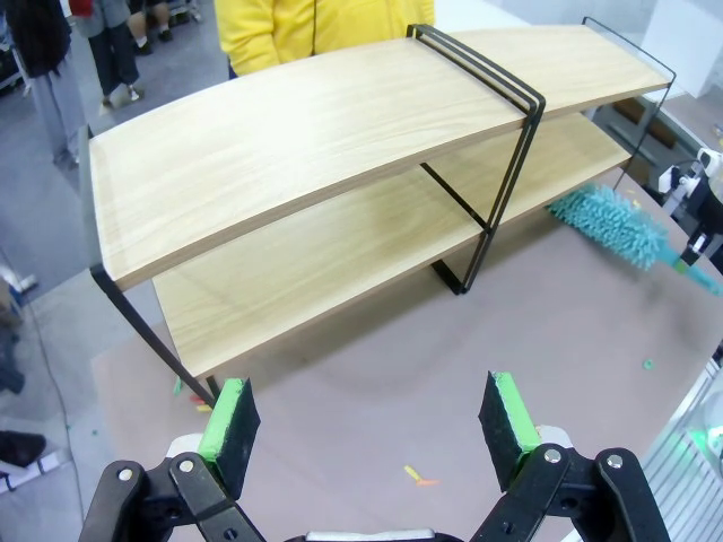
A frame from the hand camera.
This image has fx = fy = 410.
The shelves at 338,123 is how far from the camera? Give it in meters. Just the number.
0.35
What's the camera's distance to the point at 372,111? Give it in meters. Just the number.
0.36
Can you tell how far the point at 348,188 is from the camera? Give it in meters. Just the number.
0.32
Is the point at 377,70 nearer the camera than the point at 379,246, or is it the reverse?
point at 377,70
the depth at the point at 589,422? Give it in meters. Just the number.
0.53
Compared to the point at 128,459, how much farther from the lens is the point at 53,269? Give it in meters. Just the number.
1.01
